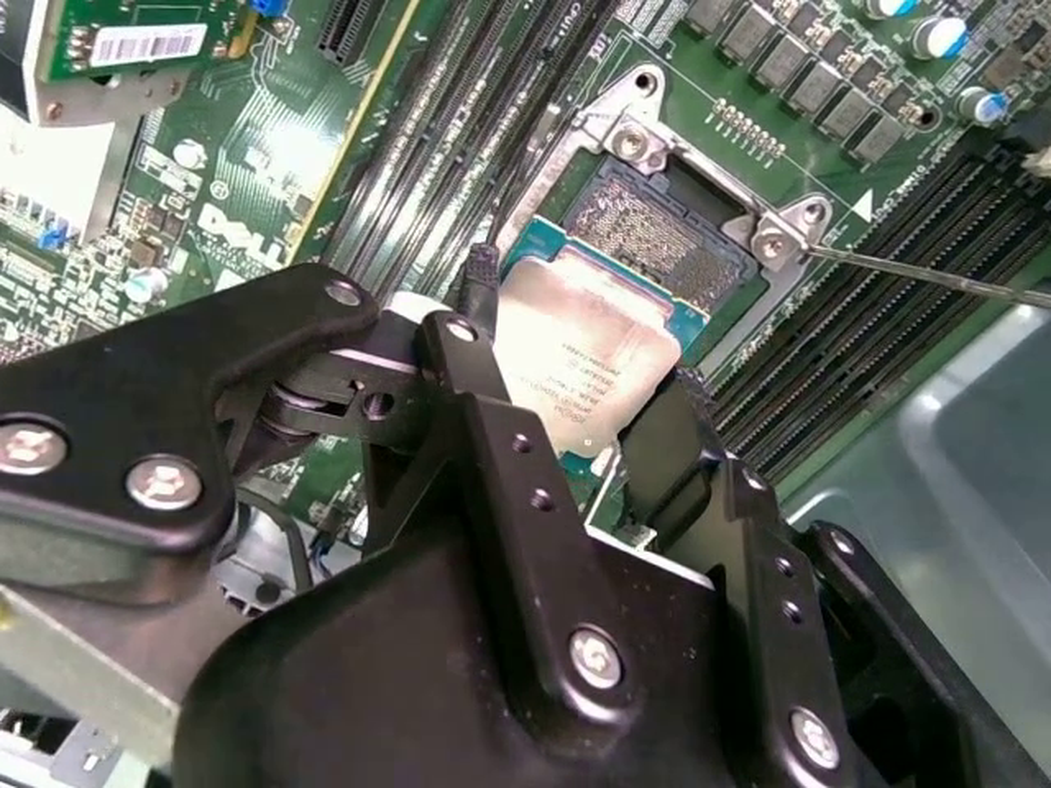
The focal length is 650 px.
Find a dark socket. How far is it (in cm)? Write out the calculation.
Location: (665, 212)
Edges: (581, 190), (739, 288)
Apparent size = sqrt((739 - 581)^2 + (288 - 190)^2) = 186 px
Physical size ≈ 5.1 cm
Distance from the camera = focal length * physical size / apparent size = 650 * 5.1 / 186 = 17.8 cm
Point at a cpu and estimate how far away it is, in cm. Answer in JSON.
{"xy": [578, 352], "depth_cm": 14.4}
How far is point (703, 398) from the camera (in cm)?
14.3
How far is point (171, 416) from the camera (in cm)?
6.8
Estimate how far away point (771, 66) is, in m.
0.149
